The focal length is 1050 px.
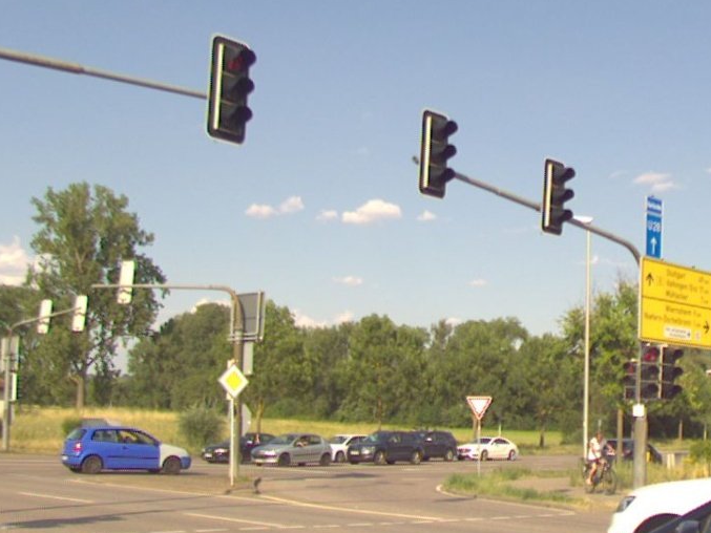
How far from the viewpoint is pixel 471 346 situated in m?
78.8

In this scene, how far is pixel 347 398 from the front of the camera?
6959 cm

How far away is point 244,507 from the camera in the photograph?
2119cm

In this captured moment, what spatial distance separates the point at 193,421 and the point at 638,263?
4078 cm

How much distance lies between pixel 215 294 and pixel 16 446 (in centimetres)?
2422

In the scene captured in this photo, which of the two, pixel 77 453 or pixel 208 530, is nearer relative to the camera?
pixel 208 530

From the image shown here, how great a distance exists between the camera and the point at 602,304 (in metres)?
47.9

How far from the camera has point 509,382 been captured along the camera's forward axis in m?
77.5

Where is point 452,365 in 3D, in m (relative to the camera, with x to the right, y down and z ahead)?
(7.32, 7.23, 78.07)

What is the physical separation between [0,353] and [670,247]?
118 ft

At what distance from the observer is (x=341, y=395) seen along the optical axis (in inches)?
2750

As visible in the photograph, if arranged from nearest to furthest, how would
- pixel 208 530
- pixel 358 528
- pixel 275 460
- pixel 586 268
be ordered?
pixel 208 530, pixel 358 528, pixel 586 268, pixel 275 460

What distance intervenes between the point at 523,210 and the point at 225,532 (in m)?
7.96

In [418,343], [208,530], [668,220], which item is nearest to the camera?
[208,530]

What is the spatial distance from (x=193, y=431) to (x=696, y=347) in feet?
132

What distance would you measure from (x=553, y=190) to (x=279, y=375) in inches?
1685

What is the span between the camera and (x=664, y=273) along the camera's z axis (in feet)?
71.2

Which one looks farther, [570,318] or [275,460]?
[570,318]

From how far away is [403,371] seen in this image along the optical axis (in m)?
68.5

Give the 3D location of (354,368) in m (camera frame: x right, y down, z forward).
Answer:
(0.03, 6.64, 70.05)

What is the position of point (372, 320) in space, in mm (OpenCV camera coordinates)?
(1231, 3540, 70803)

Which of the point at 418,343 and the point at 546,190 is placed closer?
the point at 546,190

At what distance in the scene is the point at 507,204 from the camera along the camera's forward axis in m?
18.8
